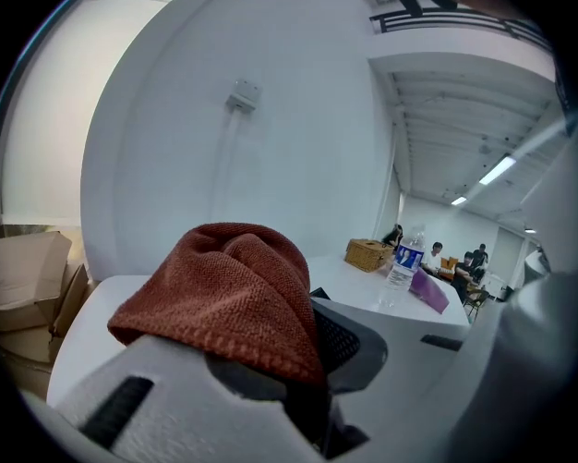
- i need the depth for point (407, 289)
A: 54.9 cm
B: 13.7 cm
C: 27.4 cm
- C: 27.4 cm
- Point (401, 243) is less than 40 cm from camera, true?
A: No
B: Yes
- B: Yes
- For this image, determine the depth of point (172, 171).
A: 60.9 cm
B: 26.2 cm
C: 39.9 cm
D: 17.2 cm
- B: 26.2 cm
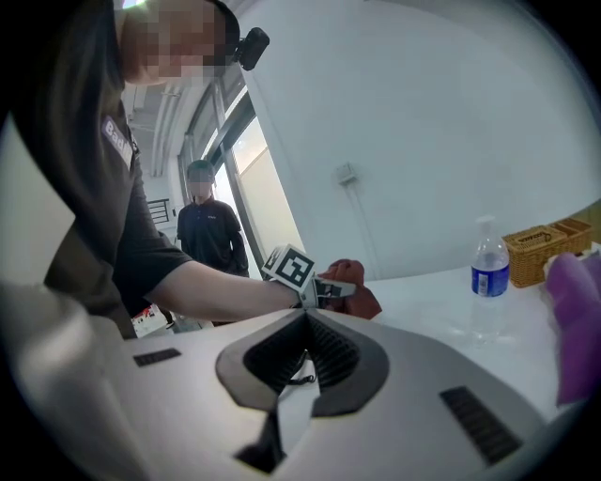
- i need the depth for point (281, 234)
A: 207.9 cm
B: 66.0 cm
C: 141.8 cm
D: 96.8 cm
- C: 141.8 cm
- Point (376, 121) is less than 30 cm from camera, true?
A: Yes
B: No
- B: No
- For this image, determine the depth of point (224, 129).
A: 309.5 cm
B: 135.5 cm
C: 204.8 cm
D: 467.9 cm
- B: 135.5 cm
